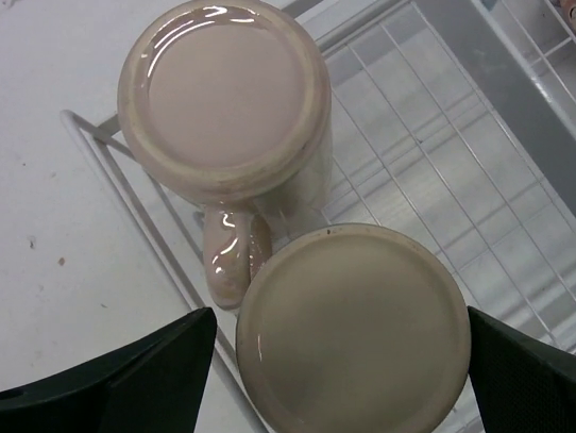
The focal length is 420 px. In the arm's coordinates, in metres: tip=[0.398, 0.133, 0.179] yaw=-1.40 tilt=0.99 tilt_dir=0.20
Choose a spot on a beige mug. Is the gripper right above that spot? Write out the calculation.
Beige mug: at (354, 334)
Spot straight below the gripper: (336, 312)
Offset right in the image ~ 0.007 m
Offset up in the image ~ -0.007 m
Image right, in the arm's axes = (cos(yaw), sin(yaw)) = (cos(-1.40), sin(-1.40)) = (0.170, -0.985)
Image up, in the arm's axes = (-sin(yaw), cos(yaw)) = (0.985, 0.170)
Move = offset right * image right + offset up * image up = 0.007 * (0.170, -0.985) + (-0.007) * (0.985, 0.170) = (-0.006, -0.008) m
Goal = tip + move = (0.398, 0.133) + (-0.006, -0.008) = (0.392, 0.125) m
Length of the move = sqrt((-0.006)**2 + (-0.008)**2) = 0.010 m
Lined up (within 0.02 m)? 0.010 < 0.02, so yes
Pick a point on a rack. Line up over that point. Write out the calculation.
Rack: at (453, 106)
Spot straight below the gripper: (336, 312)
Offset right in the image ~ 0.083 m
Offset up in the image ~ 0.156 m
Image right, in the arm's axes = (cos(yaw), sin(yaw)) = (cos(-1.40), sin(-1.40)) = (0.170, -0.985)
Image up, in the arm's axes = (-sin(yaw), cos(yaw)) = (0.985, 0.170)
Move = offset right * image right + offset up * image up = 0.083 * (0.170, -0.985) + 0.156 * (0.985, 0.170) = (0.168, -0.055) m
Goal = tip + move = (0.398, 0.133) + (0.168, -0.055) = (0.566, 0.078) m
Length of the move = sqrt(0.168**2 + (-0.055)**2) = 0.177 m
Lined up to begin with (within 0.02 m)? 0.177 >= 0.02, so no
